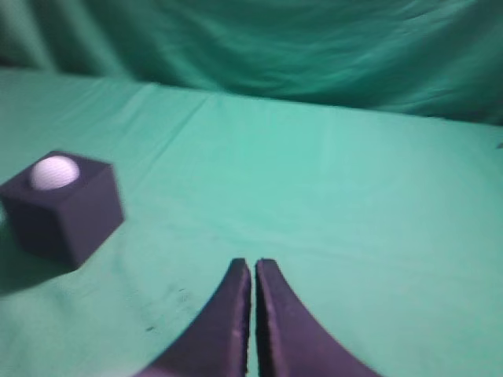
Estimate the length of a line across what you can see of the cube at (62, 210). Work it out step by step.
Real size ≈ 12.1 cm
Endpoints: (17, 241), (114, 176)
Size in pixels = √((114 − 17)² + (241 − 176)²) = 117 px
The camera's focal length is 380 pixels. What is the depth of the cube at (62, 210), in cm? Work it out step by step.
Depth = focal length × real size ÷ size in pixels = 380 × 12.1 ÷ 117 = 39.3 cm
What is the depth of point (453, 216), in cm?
46.6
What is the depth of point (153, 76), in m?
0.811
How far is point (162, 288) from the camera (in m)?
0.382
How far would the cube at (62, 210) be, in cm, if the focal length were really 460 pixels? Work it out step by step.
Depth = focal length × real size ÷ size in pixels = 460 × 12.1 ÷ 117 = 47.6 cm
